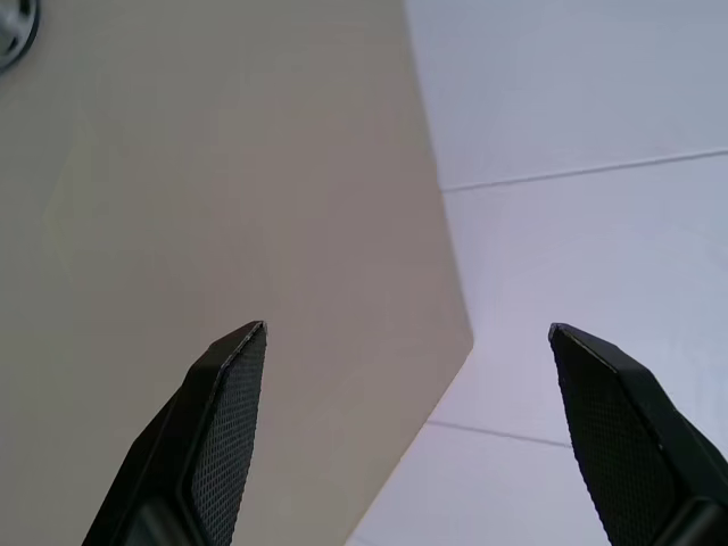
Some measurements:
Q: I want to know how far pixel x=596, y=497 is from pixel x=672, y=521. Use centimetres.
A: 1.9 cm
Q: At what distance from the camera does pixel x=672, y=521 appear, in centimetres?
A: 6.3 cm
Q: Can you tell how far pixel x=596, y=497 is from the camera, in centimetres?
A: 8.1 cm
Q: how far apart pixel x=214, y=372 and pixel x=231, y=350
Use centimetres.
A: 0.9 cm
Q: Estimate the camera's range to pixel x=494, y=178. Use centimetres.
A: 55.5 cm
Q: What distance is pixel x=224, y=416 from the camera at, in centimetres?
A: 7.5 cm
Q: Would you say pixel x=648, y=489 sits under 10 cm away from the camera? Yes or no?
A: yes
